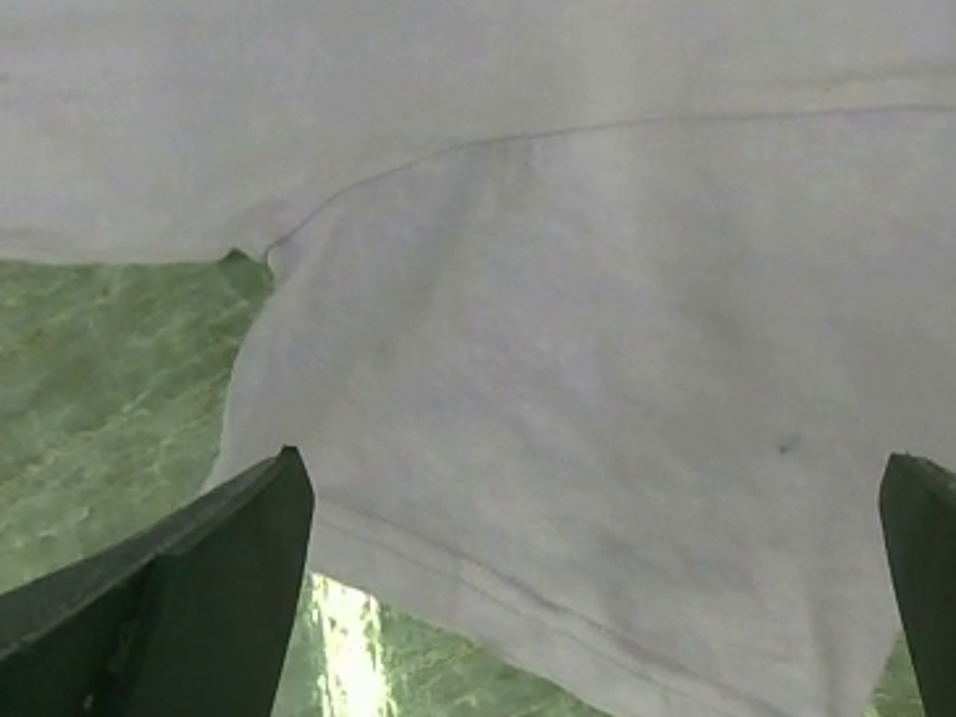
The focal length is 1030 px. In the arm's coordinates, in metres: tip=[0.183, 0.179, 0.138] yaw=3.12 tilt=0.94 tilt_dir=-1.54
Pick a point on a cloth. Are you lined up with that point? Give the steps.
Cloth: pixel (639, 64)
Going straight down, the gripper lands at: (631, 452)
Offset right in the image ≈ 0.003 m
Offset up in the image ≈ 0.105 m
Image right, in the arm's axes = (cos(yaw), sin(yaw)) = (cos(3.12), sin(3.12)) = (-1.000, 0.022)
Image up, in the arm's axes = (-sin(yaw), cos(yaw)) = (-0.022, -1.000)
Move = offset right · image right + offset up · image up = 0.003 · (-1.000, 0.022) + 0.105 · (-0.022, -1.000) = (-0.005, -0.105) m
Target = tip + move = (0.183, 0.179) + (-0.005, -0.105) = (0.178, 0.074) m
Length of the move = √((-0.005)² + (-0.105)²) = 0.105 m
Lined up (within 0.02 m)? 0.105 ≥ 0.02, so no
